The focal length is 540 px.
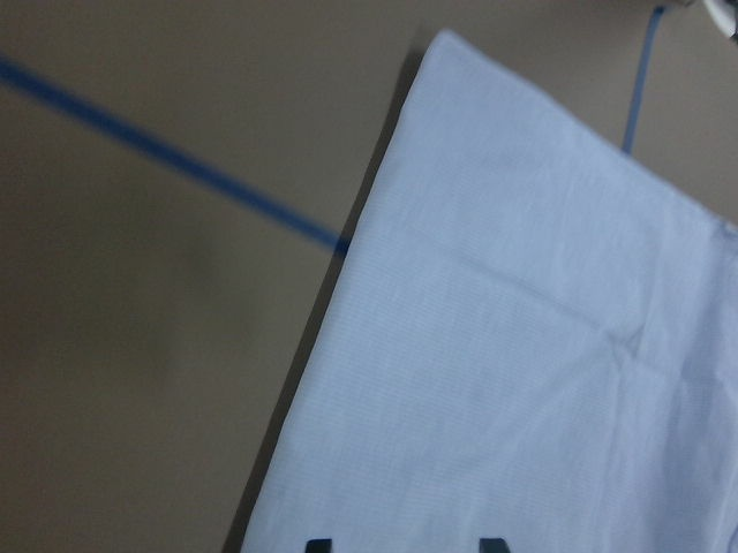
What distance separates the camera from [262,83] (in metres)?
0.242

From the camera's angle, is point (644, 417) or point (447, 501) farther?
point (644, 417)

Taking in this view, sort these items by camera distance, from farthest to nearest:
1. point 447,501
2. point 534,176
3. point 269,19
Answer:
1. point 534,176
2. point 447,501
3. point 269,19

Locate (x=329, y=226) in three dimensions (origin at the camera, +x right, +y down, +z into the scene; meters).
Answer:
(-0.019, -0.025, 0.251)

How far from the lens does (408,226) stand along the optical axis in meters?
0.270

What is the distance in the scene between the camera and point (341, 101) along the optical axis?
0.258m

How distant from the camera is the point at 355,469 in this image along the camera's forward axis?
0.251 m

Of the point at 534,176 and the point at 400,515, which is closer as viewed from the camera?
the point at 400,515

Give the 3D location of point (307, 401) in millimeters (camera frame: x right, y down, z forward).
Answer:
(-28, 55, 242)

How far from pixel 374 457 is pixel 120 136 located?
0.590ft

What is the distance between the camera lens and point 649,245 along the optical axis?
14.18 inches

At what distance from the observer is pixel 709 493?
1.235 feet

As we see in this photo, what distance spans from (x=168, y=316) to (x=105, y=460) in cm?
6.0

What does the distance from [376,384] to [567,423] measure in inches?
5.30

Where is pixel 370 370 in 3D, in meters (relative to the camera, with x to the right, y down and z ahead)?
(0.001, 0.043, 0.256)

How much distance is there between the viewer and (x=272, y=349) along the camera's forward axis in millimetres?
234

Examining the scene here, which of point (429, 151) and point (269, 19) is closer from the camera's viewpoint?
point (269, 19)

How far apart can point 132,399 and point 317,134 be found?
0.141 meters

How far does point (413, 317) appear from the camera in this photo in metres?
0.269

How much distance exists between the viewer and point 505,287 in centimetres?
29.3

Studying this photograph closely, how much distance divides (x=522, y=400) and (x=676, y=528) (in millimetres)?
170

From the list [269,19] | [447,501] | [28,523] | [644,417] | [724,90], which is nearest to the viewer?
[28,523]

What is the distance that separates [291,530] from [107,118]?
190mm
